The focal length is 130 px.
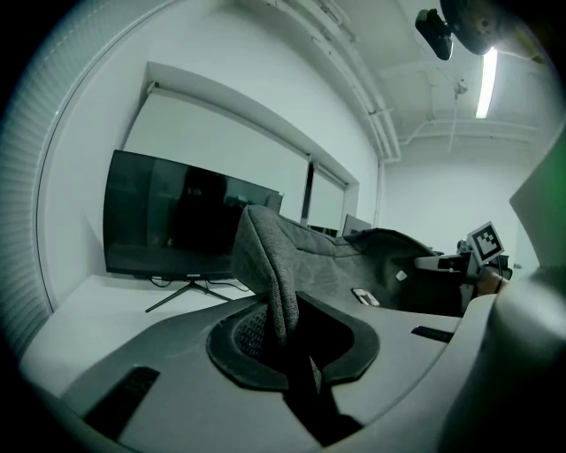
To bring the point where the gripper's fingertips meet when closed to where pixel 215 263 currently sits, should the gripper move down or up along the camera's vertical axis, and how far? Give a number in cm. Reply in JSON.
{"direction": "down", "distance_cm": 7.7}

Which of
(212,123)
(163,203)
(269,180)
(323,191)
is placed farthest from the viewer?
(323,191)

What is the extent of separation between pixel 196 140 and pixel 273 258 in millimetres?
832

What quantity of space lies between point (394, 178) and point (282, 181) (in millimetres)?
2634

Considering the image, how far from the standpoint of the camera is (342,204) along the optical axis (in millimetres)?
1699

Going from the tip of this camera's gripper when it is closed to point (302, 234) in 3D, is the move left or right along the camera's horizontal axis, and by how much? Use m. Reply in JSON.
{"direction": "right", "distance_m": 0.021}

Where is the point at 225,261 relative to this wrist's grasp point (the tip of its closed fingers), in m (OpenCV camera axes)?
(-0.224, 0.074, 0.348)

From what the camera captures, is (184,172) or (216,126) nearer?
(184,172)

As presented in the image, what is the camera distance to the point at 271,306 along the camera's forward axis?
3.34 inches

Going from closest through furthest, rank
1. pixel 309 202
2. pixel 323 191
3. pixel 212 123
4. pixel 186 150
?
pixel 186 150 → pixel 212 123 → pixel 309 202 → pixel 323 191

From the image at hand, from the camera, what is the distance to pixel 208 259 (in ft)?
1.376

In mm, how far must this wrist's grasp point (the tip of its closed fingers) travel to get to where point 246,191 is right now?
417

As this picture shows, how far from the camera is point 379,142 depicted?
5.870 feet

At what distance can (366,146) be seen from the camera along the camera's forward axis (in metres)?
1.740

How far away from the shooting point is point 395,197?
2163 mm

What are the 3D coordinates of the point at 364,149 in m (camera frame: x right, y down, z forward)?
(1.223, -1.168, 1.689)

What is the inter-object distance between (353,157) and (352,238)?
5.226ft

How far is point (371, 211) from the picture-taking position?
2079 millimetres

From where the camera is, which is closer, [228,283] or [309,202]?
[228,283]

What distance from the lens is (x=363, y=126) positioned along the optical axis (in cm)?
159.7

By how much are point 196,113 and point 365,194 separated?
210.3 cm

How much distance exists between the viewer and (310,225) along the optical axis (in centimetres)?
130.8

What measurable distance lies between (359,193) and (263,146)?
1.370 meters

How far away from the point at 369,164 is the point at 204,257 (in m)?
2.444

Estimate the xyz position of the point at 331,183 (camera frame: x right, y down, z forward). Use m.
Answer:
(0.549, -0.505, 1.477)

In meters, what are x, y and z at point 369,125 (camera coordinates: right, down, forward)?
(1.275, -1.526, 1.518)

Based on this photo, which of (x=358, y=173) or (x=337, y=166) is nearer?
(x=337, y=166)
